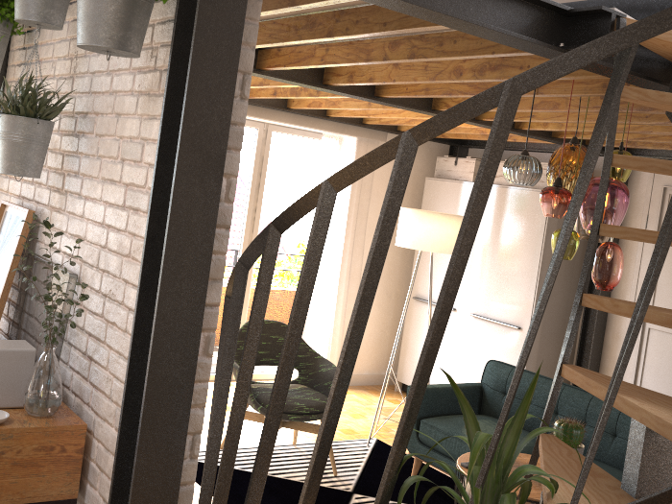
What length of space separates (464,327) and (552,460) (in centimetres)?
485

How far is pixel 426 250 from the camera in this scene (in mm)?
5907

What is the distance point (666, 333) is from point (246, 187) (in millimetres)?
3556

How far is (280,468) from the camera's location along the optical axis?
212 inches

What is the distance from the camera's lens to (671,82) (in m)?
3.11

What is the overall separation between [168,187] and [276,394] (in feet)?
1.99

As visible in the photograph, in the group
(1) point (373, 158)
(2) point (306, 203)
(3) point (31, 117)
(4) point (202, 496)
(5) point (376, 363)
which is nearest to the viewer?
(1) point (373, 158)

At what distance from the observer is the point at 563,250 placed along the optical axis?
68.9 inches

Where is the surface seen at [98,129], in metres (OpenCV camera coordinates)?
(-0.80, -0.41, 2.86)

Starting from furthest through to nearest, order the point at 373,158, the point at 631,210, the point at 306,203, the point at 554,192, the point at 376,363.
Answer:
1. the point at 376,363
2. the point at 631,210
3. the point at 554,192
4. the point at 306,203
5. the point at 373,158

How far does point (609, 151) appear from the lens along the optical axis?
2.71 meters

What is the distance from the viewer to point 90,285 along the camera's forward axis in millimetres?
2800

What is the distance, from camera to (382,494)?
191 centimetres

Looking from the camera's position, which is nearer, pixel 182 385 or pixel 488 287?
pixel 182 385

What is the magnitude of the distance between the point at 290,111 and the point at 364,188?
112 cm

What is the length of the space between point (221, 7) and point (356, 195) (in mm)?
5493

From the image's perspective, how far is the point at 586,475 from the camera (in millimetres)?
1752

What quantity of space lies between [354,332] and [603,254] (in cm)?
236

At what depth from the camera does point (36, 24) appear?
115 inches

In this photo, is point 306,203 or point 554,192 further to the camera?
point 554,192

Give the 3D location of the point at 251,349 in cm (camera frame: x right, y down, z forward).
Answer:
(-23, 26, 230)

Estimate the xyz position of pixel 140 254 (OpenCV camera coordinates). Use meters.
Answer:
(-0.57, 0.01, 2.49)

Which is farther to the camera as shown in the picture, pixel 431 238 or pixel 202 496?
pixel 431 238
